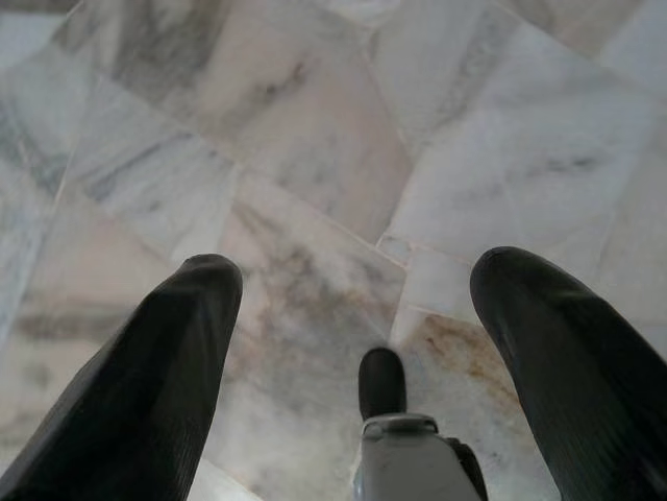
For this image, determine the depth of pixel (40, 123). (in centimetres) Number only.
78
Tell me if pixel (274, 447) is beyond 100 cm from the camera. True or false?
false
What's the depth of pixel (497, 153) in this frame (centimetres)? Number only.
68
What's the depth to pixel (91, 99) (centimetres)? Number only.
77
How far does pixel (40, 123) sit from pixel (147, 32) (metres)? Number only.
0.26
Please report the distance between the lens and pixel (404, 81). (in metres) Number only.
0.71
